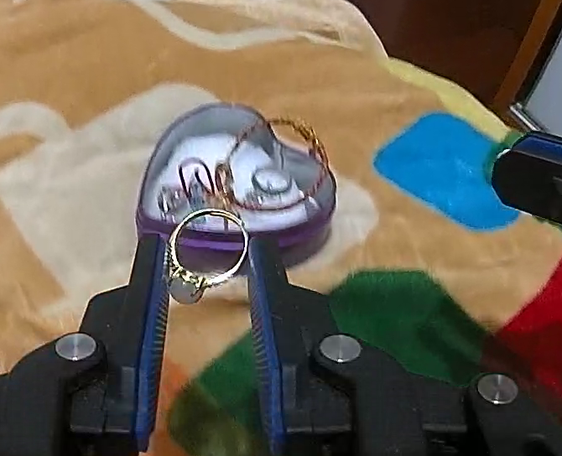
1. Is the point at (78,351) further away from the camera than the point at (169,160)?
No.
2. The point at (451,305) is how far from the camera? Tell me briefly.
25.1 centimetres from the camera.
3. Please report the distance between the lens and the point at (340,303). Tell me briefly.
Somewhere near 24.4 centimetres.
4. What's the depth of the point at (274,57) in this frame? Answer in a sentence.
It's 37.1 centimetres away.
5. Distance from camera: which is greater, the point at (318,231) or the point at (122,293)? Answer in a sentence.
The point at (318,231) is further away.
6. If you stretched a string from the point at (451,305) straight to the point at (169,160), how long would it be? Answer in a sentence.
That's roughly 16.3 centimetres.
